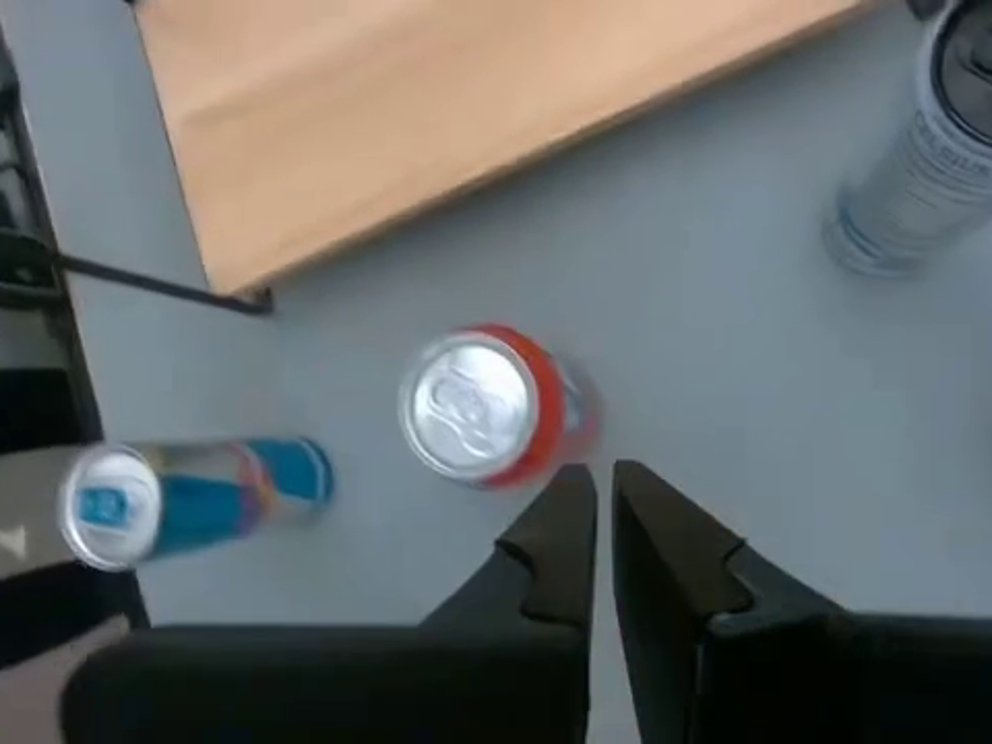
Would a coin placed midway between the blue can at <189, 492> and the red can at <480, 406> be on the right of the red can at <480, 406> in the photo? no
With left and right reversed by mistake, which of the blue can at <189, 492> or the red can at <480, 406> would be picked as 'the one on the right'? the blue can
